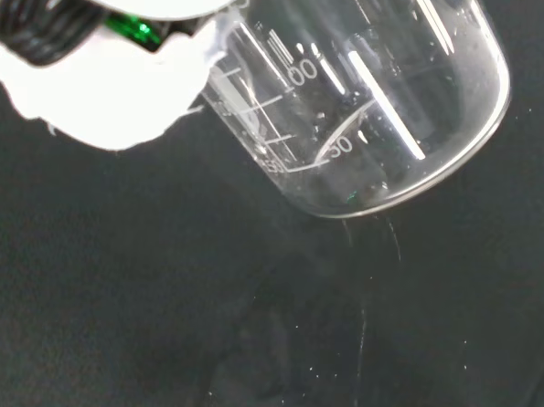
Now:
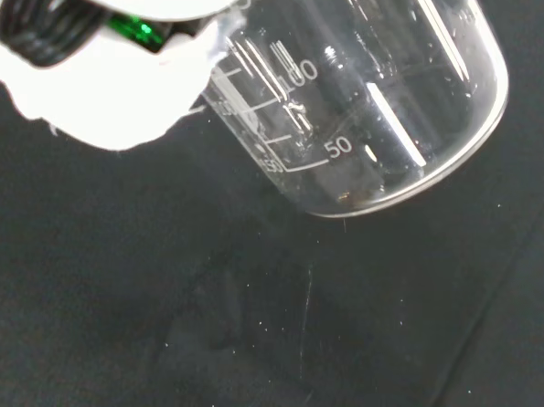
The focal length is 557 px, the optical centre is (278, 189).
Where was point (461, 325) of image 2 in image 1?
[531, 369]
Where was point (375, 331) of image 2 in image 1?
[437, 377]
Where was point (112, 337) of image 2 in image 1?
[152, 385]
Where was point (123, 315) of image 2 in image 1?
[164, 360]
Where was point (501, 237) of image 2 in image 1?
out of view
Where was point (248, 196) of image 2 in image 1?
[294, 230]
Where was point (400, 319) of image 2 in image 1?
[465, 363]
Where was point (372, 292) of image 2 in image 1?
[432, 333]
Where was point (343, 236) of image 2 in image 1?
[398, 272]
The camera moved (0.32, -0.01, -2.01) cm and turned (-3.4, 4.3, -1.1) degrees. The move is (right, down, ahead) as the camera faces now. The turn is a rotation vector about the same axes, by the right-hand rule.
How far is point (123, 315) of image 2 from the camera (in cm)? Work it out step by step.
Same point in image 1: (164, 360)
Lens distortion: small
With the camera's turn undone = (164, 360) rotated by (3.4, -4.3, 1.1) degrees = (119, 325)
Parallax in y = 325 - 315 = 10 px
Pixels from centre = 325 - 189 = 136 px
Depth = (focal length · move down - pixels from centre · move ahead) / parallax = (557 · (-0.01) - 136 · (-2.01)) / 10 = (-5.57 - (-273.36)) / 10 = 267.79 / 10 = 26.8 cm
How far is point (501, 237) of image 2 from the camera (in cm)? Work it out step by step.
Same point in image 1: out of view, so can't triangulate
Estimated depth ≈ 44.0 cm
